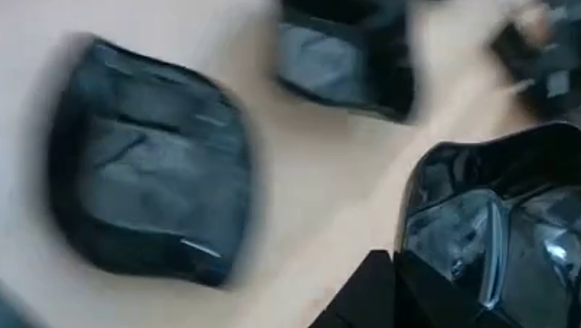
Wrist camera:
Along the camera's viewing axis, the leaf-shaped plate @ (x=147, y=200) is 187 mm out.
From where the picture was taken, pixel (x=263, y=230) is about 225 mm away.
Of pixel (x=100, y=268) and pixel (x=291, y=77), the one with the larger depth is pixel (x=291, y=77).
